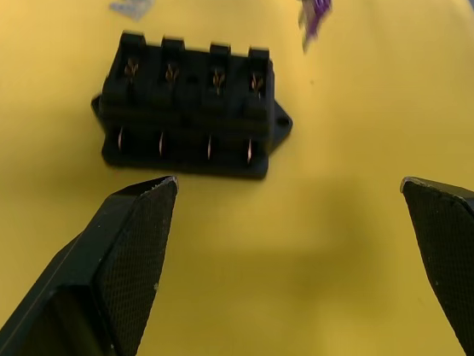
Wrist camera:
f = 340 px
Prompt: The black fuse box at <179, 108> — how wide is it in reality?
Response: 4.8 centimeters

